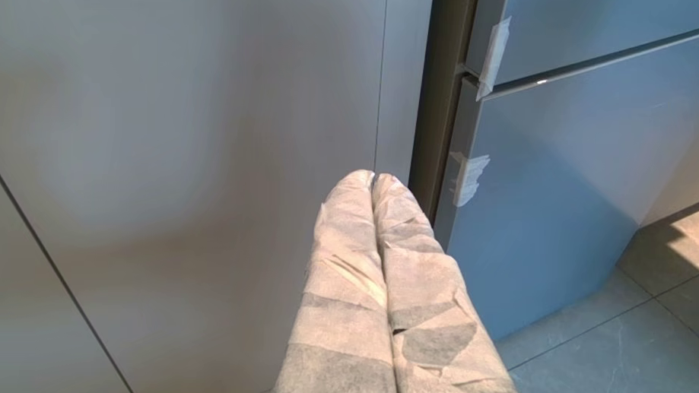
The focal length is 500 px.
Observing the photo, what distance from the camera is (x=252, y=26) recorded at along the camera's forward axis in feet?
1.706

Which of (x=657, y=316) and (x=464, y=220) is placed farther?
(x=657, y=316)

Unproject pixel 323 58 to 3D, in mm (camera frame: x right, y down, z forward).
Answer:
(-32, -162, 590)

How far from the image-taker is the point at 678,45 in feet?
2.604

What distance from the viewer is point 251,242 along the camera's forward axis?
28.48 inches

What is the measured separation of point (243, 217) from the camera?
26.82 inches

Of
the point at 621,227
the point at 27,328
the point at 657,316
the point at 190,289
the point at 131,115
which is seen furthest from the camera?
the point at 657,316

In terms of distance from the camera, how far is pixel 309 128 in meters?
0.643

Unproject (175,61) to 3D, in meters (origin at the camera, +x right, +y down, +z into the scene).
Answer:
(-0.177, -0.136, 0.499)

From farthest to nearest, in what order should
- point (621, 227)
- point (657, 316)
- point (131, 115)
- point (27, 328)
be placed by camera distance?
point (657, 316) > point (621, 227) > point (27, 328) > point (131, 115)

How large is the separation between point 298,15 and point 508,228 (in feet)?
1.817

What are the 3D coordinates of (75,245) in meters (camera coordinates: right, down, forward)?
(-0.327, 0.059, 0.570)

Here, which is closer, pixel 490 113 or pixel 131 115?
pixel 131 115

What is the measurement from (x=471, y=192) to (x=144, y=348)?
565mm

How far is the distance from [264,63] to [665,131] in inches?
31.35

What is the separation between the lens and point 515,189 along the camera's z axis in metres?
0.824

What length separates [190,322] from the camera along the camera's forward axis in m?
0.769

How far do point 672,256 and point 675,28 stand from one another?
988mm

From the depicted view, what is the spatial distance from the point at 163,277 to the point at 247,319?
20.6cm

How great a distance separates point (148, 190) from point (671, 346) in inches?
53.37

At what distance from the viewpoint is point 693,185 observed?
143.5 cm

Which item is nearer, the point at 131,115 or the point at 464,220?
the point at 131,115

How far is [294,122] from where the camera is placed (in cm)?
62.5
